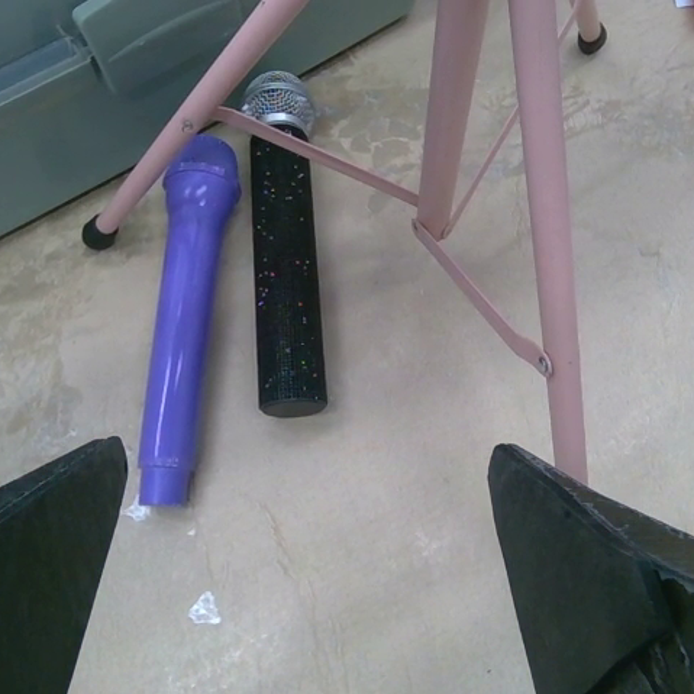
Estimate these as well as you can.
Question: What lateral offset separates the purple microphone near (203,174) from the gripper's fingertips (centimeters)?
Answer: left 7.6

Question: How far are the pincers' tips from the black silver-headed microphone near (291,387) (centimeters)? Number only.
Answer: 19.5

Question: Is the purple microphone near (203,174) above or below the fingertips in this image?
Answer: above

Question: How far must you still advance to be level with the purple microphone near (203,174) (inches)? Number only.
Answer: 10.2

